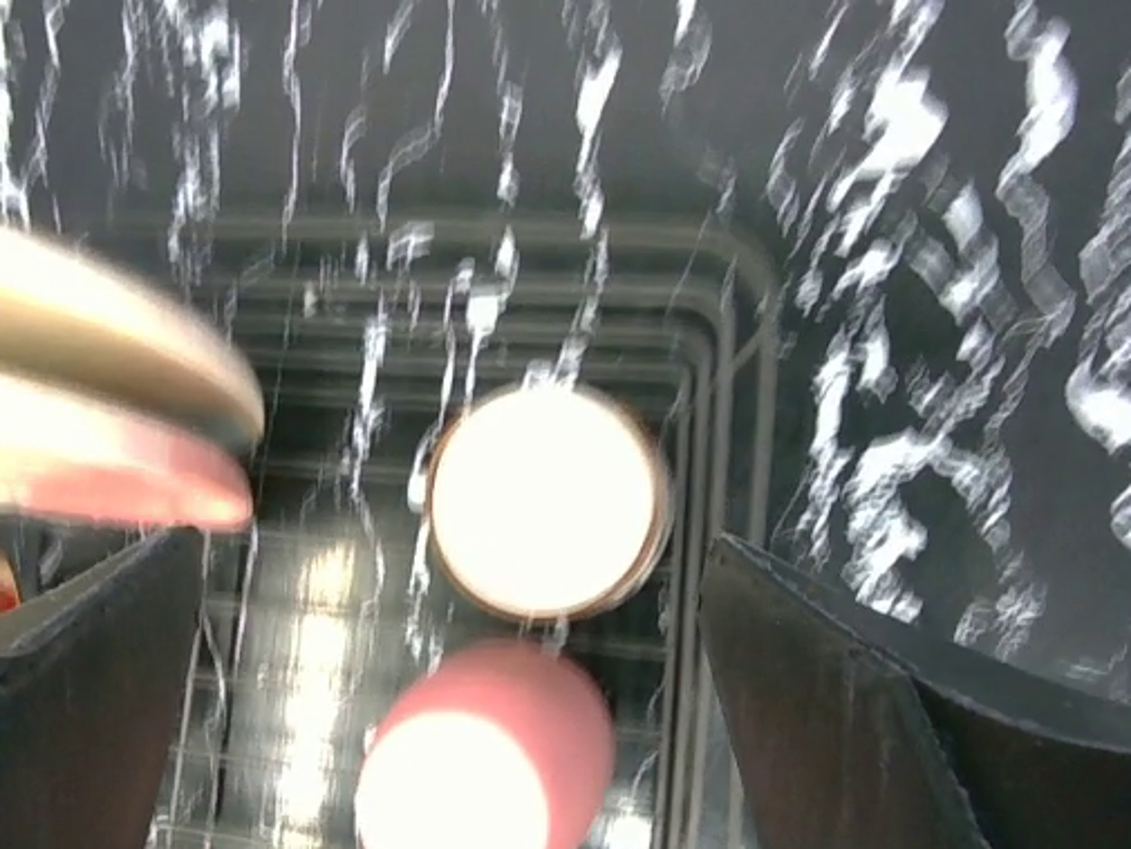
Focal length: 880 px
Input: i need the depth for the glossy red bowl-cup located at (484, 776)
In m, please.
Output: 0.225 meters
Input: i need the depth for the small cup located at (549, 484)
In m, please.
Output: 0.253 meters
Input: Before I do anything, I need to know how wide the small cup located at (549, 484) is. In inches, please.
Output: 2.8 inches
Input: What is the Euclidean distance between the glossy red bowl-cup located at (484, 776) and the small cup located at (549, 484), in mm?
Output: 81 millimeters
